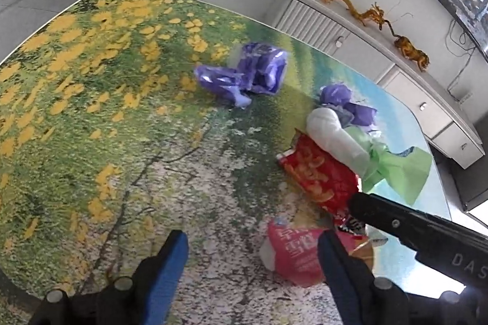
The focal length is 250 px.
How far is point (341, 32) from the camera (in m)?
0.93
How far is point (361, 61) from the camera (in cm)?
103.1
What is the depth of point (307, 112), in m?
0.25
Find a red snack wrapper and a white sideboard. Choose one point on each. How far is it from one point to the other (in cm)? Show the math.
Red snack wrapper: at (328, 182), depth ≈ 18.2 cm
White sideboard: at (326, 26), depth ≈ 92.2 cm
Difference in the image plane ≈ 66.0 cm
Depth difference = 92.2 − 18.2 = 74.0 cm
Distance = √(difference in the image plane² + depth difference²) = √(66.0² + 74.0²) = 99.2 cm
